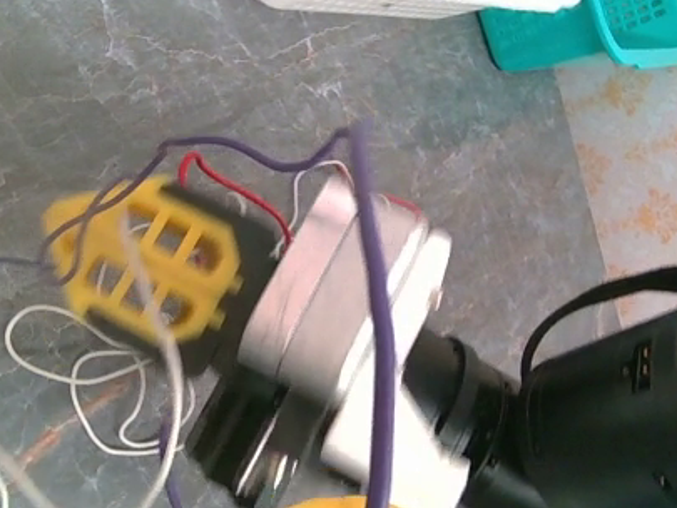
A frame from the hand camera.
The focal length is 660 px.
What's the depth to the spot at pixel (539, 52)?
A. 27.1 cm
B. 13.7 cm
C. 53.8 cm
C
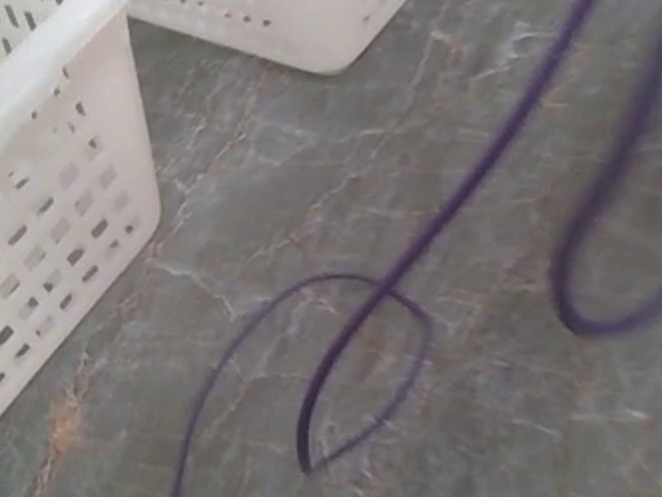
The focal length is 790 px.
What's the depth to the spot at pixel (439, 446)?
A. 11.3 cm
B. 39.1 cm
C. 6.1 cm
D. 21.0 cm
D
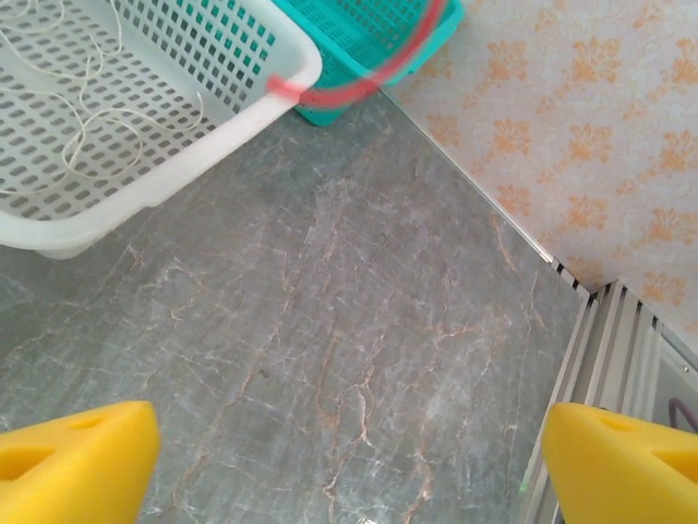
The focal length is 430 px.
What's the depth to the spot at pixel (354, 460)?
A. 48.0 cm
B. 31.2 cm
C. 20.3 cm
B
